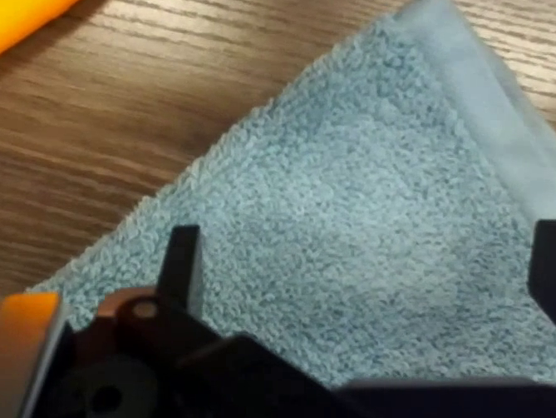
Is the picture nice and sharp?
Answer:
No, it looks rather soft and grainy, especially around the edges.
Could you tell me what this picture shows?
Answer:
A light blue terry cloth lies on a brown wood-grain surface, with dark gripper parts at the bottom and right edges and bits of orange at the left.
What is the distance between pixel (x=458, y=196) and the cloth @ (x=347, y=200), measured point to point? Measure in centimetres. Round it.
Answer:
~3 centimeters.
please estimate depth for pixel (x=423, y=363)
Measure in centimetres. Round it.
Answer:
~19 centimeters.
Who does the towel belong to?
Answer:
Can't tell from the photo.
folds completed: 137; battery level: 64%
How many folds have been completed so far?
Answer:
So far, 137 folds have been completed.
